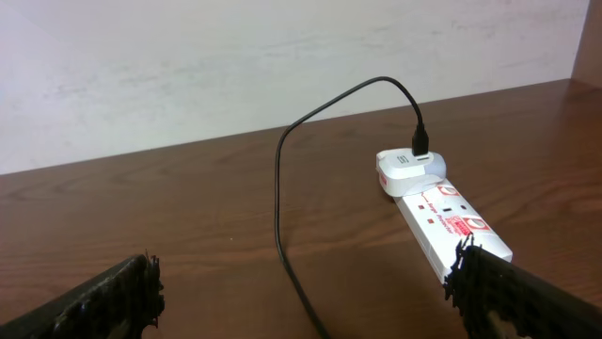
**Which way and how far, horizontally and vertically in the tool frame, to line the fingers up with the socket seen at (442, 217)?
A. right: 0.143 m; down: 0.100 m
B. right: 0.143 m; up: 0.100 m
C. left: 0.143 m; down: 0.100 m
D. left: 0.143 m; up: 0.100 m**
A. right: 0.143 m; down: 0.100 m

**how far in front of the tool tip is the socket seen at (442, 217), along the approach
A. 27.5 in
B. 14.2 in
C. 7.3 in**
C. 7.3 in

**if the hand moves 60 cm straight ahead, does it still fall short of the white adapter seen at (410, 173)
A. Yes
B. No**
B. No

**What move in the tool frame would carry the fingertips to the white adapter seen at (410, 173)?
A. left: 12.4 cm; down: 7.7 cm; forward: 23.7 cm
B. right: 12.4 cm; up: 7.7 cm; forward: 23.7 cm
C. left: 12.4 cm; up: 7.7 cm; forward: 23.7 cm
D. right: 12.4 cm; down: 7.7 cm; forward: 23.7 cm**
D. right: 12.4 cm; down: 7.7 cm; forward: 23.7 cm

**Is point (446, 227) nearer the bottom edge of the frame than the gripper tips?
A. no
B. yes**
A. no

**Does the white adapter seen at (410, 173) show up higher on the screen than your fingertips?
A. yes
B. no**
A. yes

